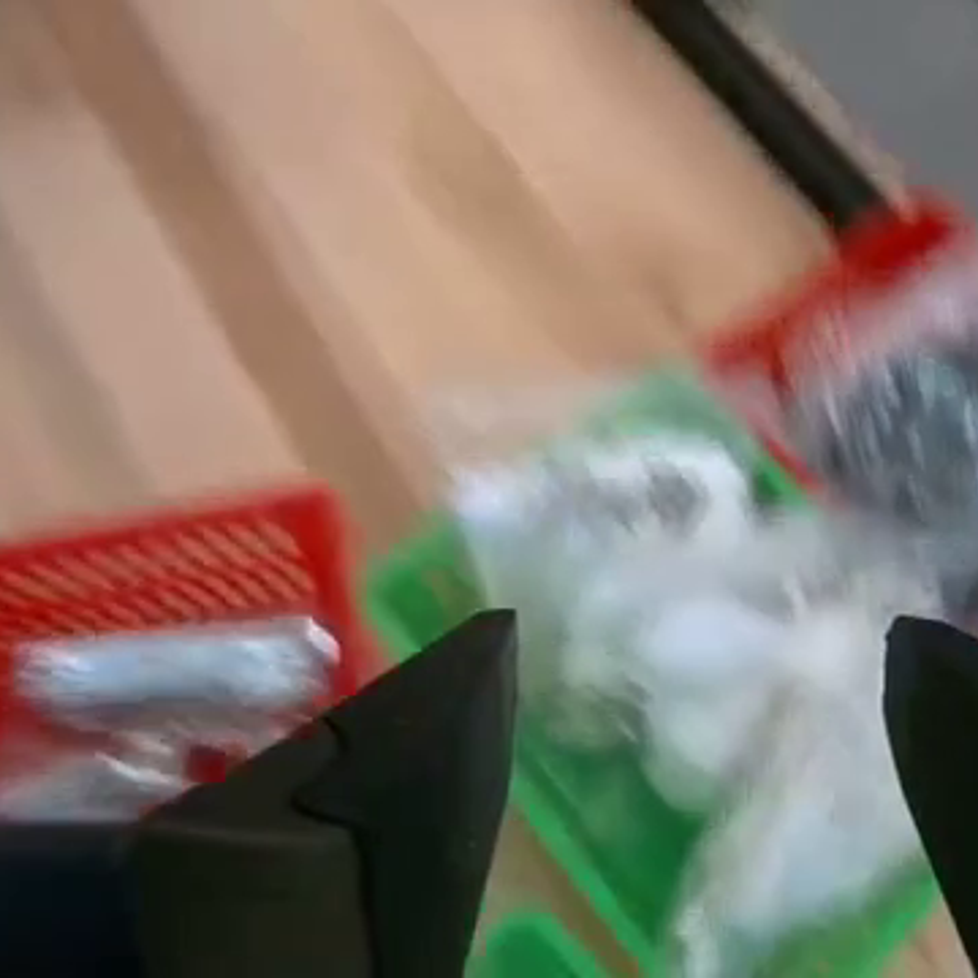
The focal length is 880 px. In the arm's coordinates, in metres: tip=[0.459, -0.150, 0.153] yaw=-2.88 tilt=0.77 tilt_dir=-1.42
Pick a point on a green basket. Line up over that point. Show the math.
Green basket: at (620, 840)
Spot straight below the gripper: (605, 761)
Offset right in the image: about 0.004 m
Offset up in the image: about -0.020 m
Image right, in the arm's axes = (cos(yaw), sin(yaw)) = (cos(-2.88), sin(-2.88)) = (-0.966, -0.259)
Image up, in the arm's axes = (-sin(yaw), cos(yaw)) = (0.259, -0.966)
Move = offset right * image right + offset up * image up = 0.004 * (-0.966, -0.259) + (-0.020) * (0.259, -0.966) = (-0.009, 0.018) m
Goal = tip + move = (0.459, -0.150) + (-0.009, 0.018) = (0.450, -0.132) m
Distance to move = sqrt((-0.009)^2 + 0.018^2) = 0.02012 m
Lined up already (within 0.02 m)? 0.02012 >= 0.02, so no
